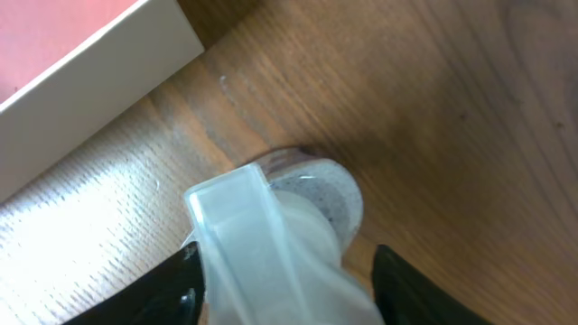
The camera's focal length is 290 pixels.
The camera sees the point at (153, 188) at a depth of 0.206m.
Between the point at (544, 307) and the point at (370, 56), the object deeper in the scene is the point at (544, 307).
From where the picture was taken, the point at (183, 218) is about 0.210m away.
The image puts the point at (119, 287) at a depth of 0.210m.
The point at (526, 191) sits 0.240m from the camera.
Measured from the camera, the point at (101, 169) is 0.201m away.
